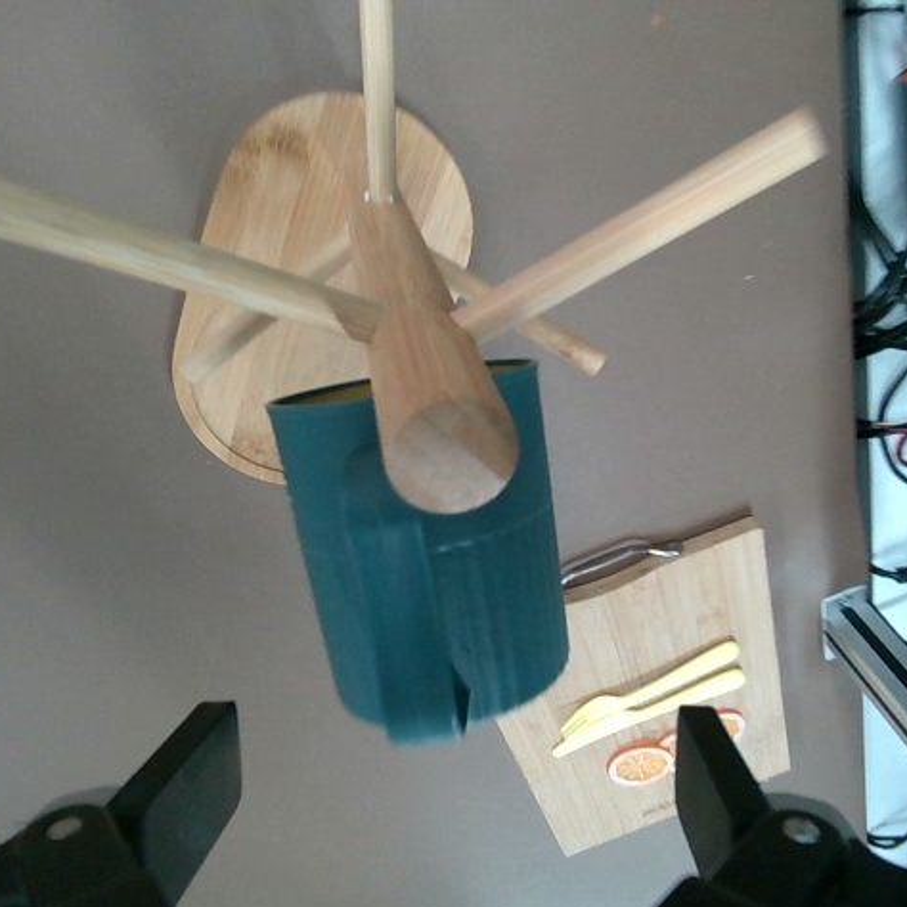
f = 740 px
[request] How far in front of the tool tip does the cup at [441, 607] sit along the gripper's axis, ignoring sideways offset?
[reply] 1.3 cm
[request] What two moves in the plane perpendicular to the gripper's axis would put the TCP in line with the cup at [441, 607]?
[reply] 0.4 cm to the left, then 2.8 cm up
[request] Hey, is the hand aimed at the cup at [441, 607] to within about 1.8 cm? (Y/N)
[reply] N
